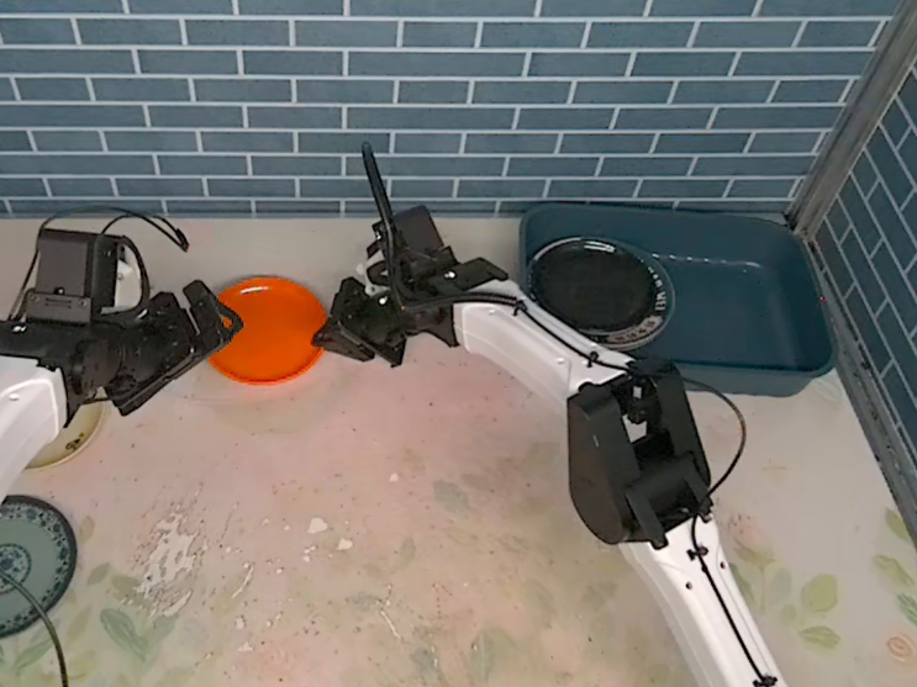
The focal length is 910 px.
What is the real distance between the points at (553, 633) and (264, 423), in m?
0.381
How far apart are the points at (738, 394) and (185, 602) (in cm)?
66.6
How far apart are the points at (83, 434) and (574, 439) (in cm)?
56.9
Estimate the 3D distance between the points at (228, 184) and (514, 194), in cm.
39.6
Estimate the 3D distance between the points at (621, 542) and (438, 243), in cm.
35.2
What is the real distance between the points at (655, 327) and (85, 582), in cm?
70.4
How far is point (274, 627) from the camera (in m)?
0.890
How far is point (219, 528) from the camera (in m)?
0.955
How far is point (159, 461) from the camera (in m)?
1.009
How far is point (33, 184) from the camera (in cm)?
125.4
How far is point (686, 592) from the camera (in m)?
0.684
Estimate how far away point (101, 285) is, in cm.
72.2
